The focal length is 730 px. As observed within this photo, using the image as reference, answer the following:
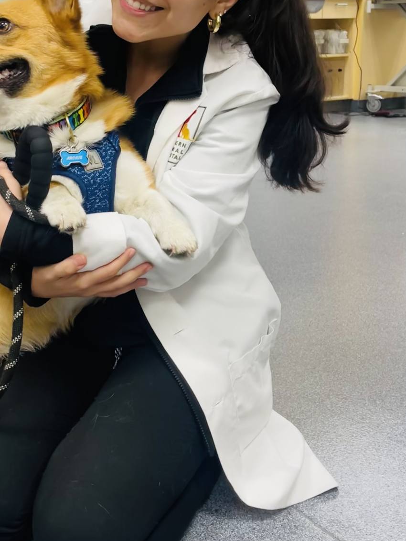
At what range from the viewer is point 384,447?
58.5 inches

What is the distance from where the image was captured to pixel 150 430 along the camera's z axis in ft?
3.65

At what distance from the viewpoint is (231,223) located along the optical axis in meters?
1.18

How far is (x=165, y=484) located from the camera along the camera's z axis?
1100 millimetres

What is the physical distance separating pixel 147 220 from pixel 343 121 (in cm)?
53

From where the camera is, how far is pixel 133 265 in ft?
3.55

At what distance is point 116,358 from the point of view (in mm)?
1333

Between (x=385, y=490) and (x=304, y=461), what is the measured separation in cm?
16

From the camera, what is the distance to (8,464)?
44.6 inches

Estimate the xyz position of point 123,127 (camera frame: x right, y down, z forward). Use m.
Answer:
(-0.14, -0.25, 1.27)

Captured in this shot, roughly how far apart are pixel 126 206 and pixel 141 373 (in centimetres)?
27

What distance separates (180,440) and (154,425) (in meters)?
0.05

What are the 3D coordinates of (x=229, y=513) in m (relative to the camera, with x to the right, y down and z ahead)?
(0.04, 0.41, 1.27)

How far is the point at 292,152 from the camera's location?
4.27 feet

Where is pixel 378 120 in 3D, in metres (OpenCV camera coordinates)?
(1.54, -1.33, 6.46)

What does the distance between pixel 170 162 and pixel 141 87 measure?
19 centimetres

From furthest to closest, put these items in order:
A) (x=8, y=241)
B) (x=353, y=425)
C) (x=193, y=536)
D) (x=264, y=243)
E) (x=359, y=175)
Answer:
(x=359, y=175) > (x=264, y=243) > (x=353, y=425) > (x=193, y=536) > (x=8, y=241)

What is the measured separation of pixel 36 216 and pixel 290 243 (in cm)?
191

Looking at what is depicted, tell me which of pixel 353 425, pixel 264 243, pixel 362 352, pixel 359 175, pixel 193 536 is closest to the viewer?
pixel 193 536

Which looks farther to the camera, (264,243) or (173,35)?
(264,243)

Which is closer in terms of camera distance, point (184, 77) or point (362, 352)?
point (184, 77)

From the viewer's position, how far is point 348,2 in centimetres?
664

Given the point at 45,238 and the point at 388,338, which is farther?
the point at 388,338
